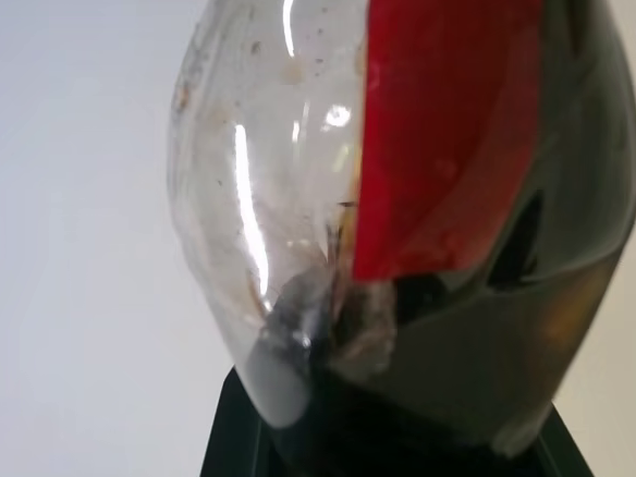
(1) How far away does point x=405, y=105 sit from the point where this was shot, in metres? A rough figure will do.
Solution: About 0.13 m.
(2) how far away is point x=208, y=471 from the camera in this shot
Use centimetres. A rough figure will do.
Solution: The depth is 6 cm.
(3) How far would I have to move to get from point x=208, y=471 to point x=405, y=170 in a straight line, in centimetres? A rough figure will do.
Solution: Just about 10 cm.
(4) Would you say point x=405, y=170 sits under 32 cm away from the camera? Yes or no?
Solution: Yes
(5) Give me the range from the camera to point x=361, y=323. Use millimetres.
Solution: It's 84 mm away.
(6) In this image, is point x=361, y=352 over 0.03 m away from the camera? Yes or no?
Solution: Yes
